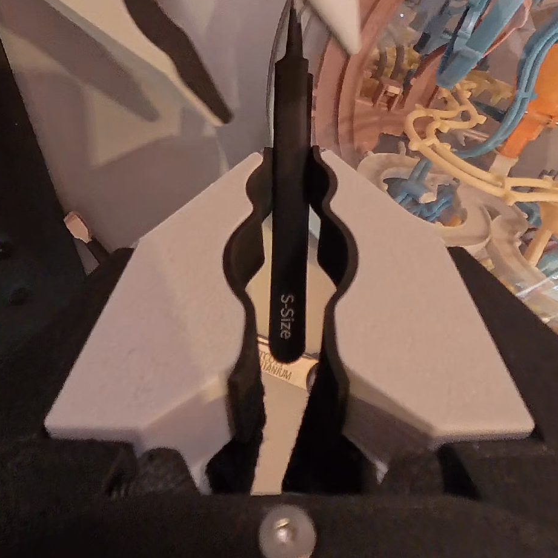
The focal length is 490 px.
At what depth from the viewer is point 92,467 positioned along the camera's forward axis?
2.53 inches

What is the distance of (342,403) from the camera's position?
76 mm

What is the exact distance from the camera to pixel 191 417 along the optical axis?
70 mm

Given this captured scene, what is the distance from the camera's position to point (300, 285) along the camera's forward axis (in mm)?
130

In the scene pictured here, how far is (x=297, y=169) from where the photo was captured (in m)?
0.130

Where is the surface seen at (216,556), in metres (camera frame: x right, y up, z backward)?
(-0.006, -0.026, -0.053)

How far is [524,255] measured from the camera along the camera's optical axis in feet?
0.507

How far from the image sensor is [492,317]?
81 mm

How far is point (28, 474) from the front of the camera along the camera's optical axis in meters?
0.064

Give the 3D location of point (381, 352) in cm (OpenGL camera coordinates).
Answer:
(1.6, -1.0, -7.6)

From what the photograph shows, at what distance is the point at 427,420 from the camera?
0.068 meters
